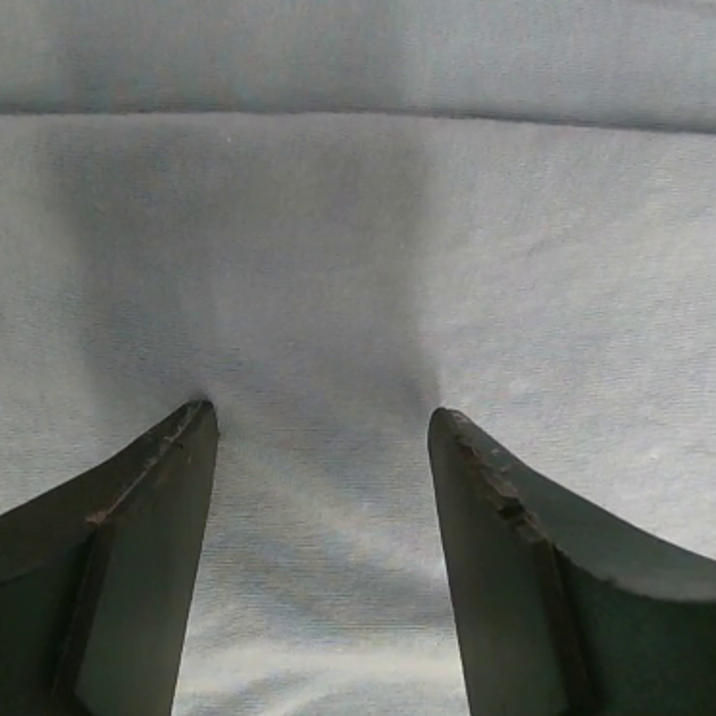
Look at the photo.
Query: What lateral offset separates the cloth @ <686, 316> from the gripper's fingertips?
Result: 78 mm to the right
